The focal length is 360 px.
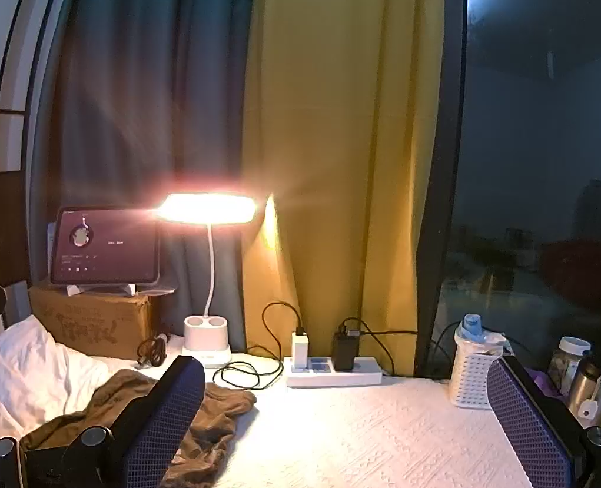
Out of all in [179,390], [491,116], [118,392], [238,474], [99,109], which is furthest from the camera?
[99,109]

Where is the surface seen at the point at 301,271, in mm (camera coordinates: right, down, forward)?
(2, 49, 660)

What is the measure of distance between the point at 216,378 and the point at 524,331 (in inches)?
25.84

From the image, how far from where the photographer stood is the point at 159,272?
2.270 ft

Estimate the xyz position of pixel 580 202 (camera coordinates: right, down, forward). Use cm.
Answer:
(62.1, -10.3, 63.3)

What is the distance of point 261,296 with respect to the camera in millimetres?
694

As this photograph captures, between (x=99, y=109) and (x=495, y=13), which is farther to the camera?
(x=99, y=109)

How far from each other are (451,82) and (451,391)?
1.883ft

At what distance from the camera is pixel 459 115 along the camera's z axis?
594 millimetres

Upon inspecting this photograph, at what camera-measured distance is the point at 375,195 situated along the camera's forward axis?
60.8cm

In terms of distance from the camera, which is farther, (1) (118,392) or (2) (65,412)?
(1) (118,392)

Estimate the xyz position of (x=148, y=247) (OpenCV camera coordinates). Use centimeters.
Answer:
(-30.9, 0.5, 69.0)

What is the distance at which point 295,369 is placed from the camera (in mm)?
646

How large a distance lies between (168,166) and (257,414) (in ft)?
1.542

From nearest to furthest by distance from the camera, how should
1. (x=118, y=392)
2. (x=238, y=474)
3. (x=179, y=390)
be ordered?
(x=179, y=390)
(x=238, y=474)
(x=118, y=392)

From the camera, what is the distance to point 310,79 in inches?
22.03

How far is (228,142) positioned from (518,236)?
59.6cm

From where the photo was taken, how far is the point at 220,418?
0.473 meters

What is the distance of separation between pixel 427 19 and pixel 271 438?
68.7cm

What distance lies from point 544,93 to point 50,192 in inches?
42.89

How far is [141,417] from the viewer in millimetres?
76

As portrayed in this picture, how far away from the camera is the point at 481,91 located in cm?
58.3

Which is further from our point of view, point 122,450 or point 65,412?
point 65,412
